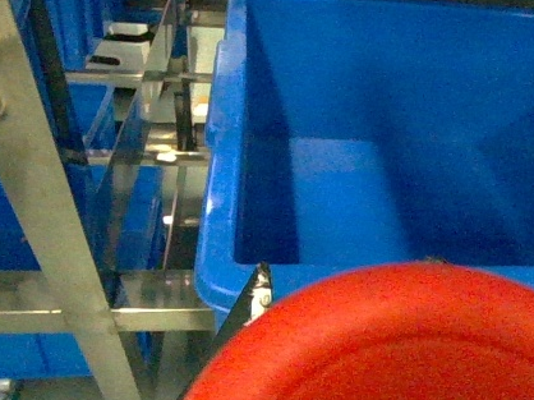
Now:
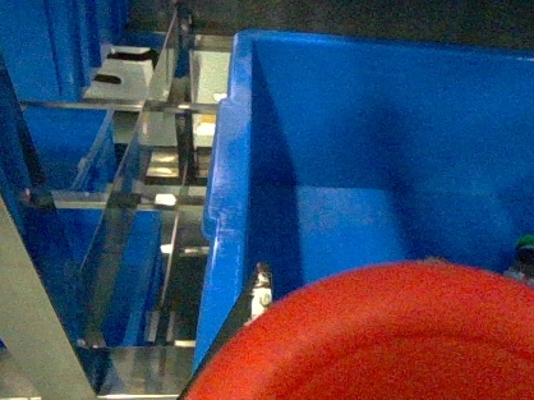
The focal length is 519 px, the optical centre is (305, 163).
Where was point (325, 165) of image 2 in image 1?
[316, 118]
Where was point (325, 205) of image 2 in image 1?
[316, 155]
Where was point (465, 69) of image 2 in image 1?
[444, 23]
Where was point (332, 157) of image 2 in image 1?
[323, 110]
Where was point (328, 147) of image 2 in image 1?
[319, 100]
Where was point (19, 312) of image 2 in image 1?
[47, 212]
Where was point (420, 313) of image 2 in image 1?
on the gripper
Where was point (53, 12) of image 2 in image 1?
out of view
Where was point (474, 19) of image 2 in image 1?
out of view
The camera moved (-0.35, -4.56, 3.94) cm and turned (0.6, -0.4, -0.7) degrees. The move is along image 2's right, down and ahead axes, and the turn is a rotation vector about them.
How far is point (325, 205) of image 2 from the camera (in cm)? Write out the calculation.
Match in image 1: (316, 155)
Lens distortion: small
Corrected for the turn = (316, 155) rotated by (-0.6, 0.4, 0.7) degrees = (320, 161)
Parallax in y = 161 - 205 = -44 px
Pixels from centre = 161 - 163 = -2 px
Depth = (focal length * move down - pixels from centre * move ahead) / parallax = (519 * (-4.56) - (-2) * 3.94) / (-44) = (-2366.64 - (-7.88)) / (-44) = -2358.76 / (-44) = 53.6 cm
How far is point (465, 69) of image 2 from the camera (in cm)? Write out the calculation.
Match in image 1: (444, 23)
Lens distortion: small
Corrected for the turn = (444, 23) rotated by (-0.6, 0.4, 0.7) degrees = (449, 30)
Parallax in y = 30 - 69 = -39 px
Pixels from centre = 30 - 163 = -133 px
Depth = (focal length * move down - pixels from centre * move ahead) / parallax = (519 * (-4.56) - (-133) * 3.94) / (-39) = (-2366.64 - (-524.02)) / (-39) = -1842.62 / (-39) = 47.2 cm
